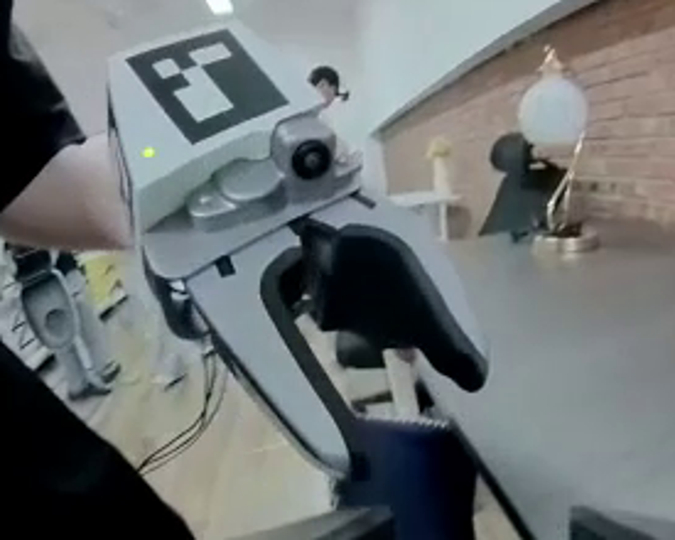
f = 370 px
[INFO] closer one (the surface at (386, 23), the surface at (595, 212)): The surface at (595, 212).
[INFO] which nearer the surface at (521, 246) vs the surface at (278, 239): The surface at (278, 239).
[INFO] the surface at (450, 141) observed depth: 2216 mm.
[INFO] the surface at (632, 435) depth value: 185 mm.
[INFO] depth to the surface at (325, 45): 4222 mm.
